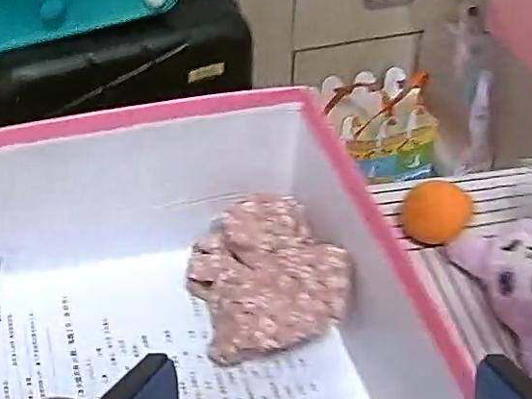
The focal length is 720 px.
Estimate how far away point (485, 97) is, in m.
1.23
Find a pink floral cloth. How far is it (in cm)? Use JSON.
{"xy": [266, 281], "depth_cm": 36.4}
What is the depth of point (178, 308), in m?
0.40
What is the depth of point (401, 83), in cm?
131.4
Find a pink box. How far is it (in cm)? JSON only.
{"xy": [367, 214], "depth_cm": 33.1}
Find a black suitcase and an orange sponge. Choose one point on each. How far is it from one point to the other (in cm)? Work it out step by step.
Black suitcase: pixel (128, 60), depth ≈ 85.2 cm
Orange sponge: pixel (436, 211), depth ≈ 44.1 cm
Offset in the image plane ≈ 35.5 cm
Depth offset = 85.2 − 44.1 = 41.1 cm
Straight-line distance = √(offset in the image plane² + depth offset²) = √(35.5² + 41.1²) = 54.3 cm
